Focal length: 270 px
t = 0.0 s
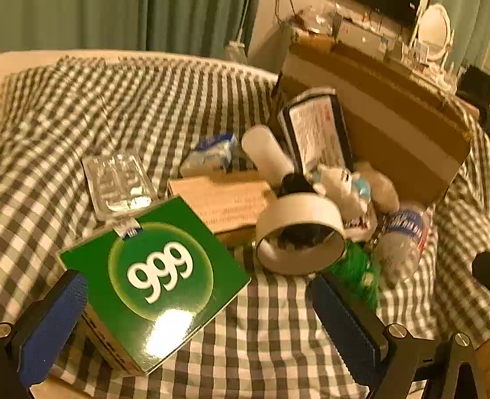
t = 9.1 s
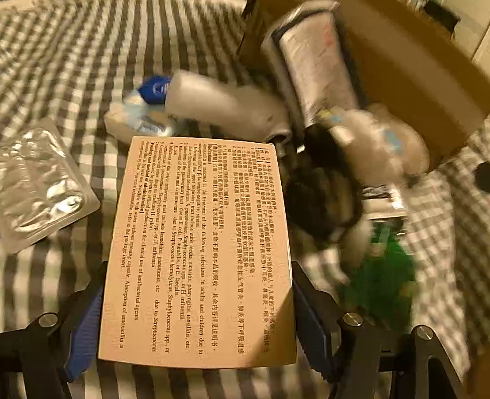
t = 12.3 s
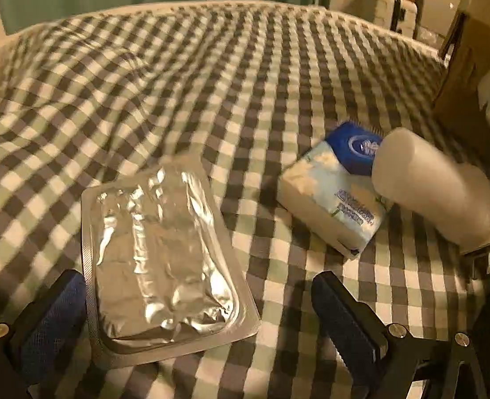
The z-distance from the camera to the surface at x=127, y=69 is 18 centimetres.
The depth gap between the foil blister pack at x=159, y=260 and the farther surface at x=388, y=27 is 105 centimetres.
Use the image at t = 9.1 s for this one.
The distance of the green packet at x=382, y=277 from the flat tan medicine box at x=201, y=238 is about 13 centimetres.
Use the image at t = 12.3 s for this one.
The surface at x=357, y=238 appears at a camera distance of 11 centimetres.
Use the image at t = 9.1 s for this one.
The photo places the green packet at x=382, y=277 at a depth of 15 centimetres.
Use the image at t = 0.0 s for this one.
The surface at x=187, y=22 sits 182 centimetres from the camera.
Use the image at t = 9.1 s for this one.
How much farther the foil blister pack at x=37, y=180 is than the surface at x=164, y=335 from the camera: 7 centimetres.
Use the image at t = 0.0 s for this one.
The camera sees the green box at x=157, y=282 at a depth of 14 centimetres.
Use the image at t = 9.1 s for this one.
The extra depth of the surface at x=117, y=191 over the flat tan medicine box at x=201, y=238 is 7 centimetres.
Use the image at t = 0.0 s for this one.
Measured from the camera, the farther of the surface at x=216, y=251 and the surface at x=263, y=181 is the surface at x=263, y=181.
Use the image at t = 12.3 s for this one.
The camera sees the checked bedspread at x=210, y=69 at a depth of 22 centimetres.
